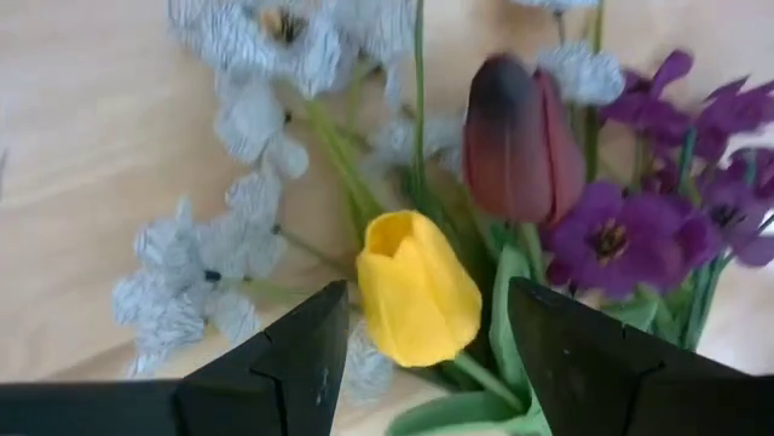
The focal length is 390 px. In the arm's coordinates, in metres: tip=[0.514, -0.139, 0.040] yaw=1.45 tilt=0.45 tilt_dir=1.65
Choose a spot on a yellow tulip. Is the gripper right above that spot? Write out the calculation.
Yellow tulip: pixel (411, 285)
Going straight down, the gripper lands at: (426, 290)
Error right in the picture ≈ -0.009 m
Error up in the picture ≈ 0.005 m
Picture right, in the arm's axes = (cos(yaw), sin(yaw)) = (cos(1.45), sin(1.45)) = (0.121, 0.993)
Picture up, in the arm's axes = (-sin(yaw), cos(yaw)) = (-0.993, 0.121)
Move = error right · picture right + error up · picture up = -0.009 · (0.121, 0.993) + 0.005 · (-0.993, 0.121) = (-0.006, -0.008) m
Target = tip + move = (0.514, -0.139) + (-0.006, -0.008) = (0.508, -0.147) m
Length of the move = √((-0.006)² + (-0.008)²) = 0.010 m
Lined up (within 0.02 m)? 0.010 < 0.02, so yes
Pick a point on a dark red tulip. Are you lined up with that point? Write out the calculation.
Dark red tulip: pixel (514, 138)
Going straight down, the gripper lands at: (426, 290)
Error right in the picture ≈ 0.020 m
Error up in the picture ≈ 0.041 m
Picture right, in the arm's axes = (cos(yaw), sin(yaw)) = (cos(1.45), sin(1.45)) = (0.121, 0.993)
Picture up, in the arm's axes = (-sin(yaw), cos(yaw)) = (-0.993, 0.121)
Move = error right · picture right + error up · picture up = 0.020 · (0.121, 0.993) + 0.041 · (-0.993, 0.121) = (-0.038, 0.025) m
Target = tip + move = (0.514, -0.139) + (-0.038, 0.025) = (0.476, -0.114) m
Length of the move = √((-0.038)² + 0.025²) = 0.045 m
Lined up (within 0.02 m)? 0.045 ≥ 0.02, so no
